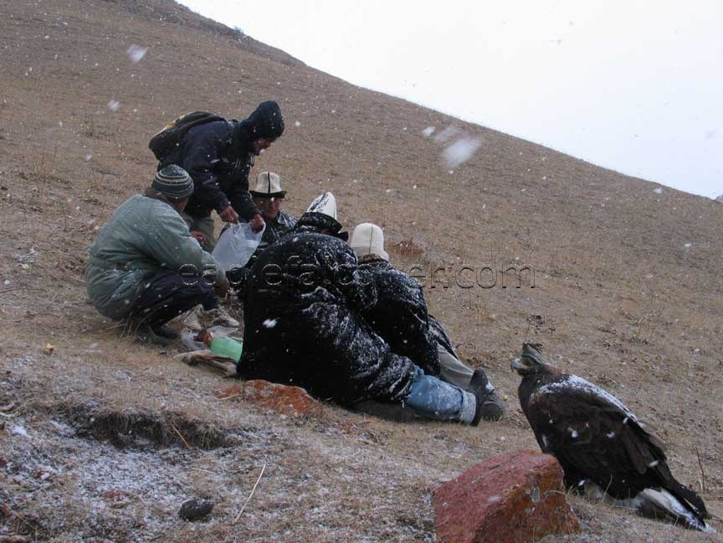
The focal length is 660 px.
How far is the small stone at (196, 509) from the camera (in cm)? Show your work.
Opposite edges: (179, 509), (213, 509)
Physical size ≈ 12.2 cm
Apparent size = 213 - 179 = 34 px
Depth = focal length · physical size / apparent size = 660 · 12.2 / 34 = 236.8 cm
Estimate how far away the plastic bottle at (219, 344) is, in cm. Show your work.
Opposite edges: (197, 337), (241, 353)
Physical size ≈ 32.2 cm
Apparent size = √((241 - 197)² + (353 - 337)²) = 47 px
Depth = focal length · physical size / apparent size = 660 · 32.2 / 47 = 452.2 cm
